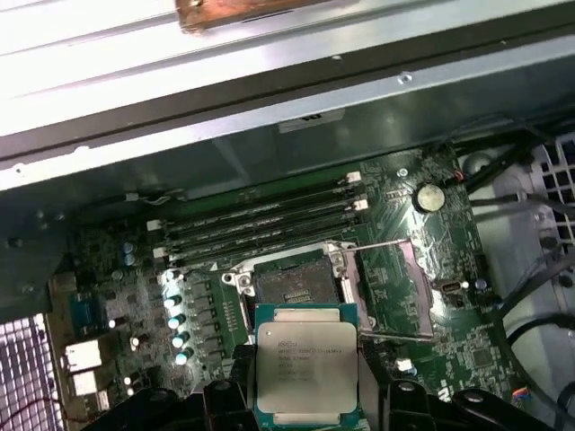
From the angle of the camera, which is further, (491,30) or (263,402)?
(263,402)

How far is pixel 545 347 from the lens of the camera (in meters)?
0.271

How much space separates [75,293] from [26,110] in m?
0.163

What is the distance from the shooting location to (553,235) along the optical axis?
275 mm

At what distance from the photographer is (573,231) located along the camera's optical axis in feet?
0.842

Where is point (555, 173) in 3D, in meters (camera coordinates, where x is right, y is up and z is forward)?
(0.199, 0.033, 0.259)

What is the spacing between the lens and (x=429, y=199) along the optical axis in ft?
0.860

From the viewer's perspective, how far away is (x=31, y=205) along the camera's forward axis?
184 millimetres

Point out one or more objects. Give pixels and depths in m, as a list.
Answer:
- cpu (305, 359): 0.153 m
- round battery (430, 196): 0.262 m

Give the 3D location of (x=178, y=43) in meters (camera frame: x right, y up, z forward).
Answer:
(-0.091, 0.149, 0.301)

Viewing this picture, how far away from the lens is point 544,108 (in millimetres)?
241

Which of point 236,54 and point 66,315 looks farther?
point 236,54

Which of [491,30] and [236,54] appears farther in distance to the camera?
[236,54]

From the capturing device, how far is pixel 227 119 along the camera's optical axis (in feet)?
0.400

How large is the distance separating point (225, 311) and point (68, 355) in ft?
0.349

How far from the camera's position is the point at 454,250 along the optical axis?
0.870 feet

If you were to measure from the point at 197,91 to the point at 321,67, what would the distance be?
0.043 meters

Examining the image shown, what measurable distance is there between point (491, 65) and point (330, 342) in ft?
0.401
